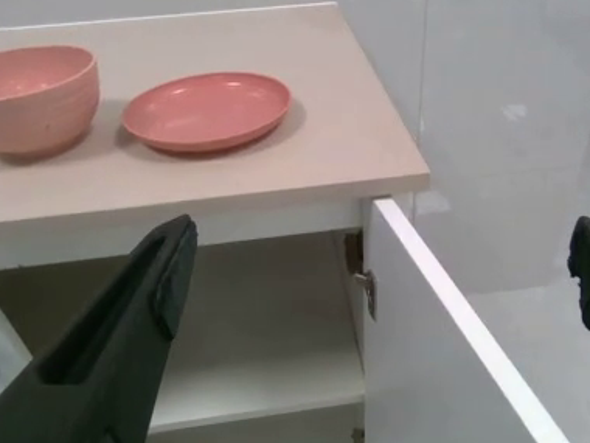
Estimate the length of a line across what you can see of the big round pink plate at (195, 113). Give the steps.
True size: about 16.6 cm
Edge pixels: (123, 120), (288, 106)
Apparent size = sqrt((288 - 123)^2 + (120 - 106)^2) = 166 px
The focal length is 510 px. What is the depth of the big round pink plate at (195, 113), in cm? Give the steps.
Depth = focal length * true size / apparent size = 510 * 16.6 / 166 = 51.0 cm
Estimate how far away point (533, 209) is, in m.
1.274
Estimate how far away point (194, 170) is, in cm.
45.5
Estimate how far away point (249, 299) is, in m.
0.819
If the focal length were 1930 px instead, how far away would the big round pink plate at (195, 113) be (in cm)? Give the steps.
Depth = focal length * true size / apparent size = 1930 * 16.6 / 166 = 193.0 cm
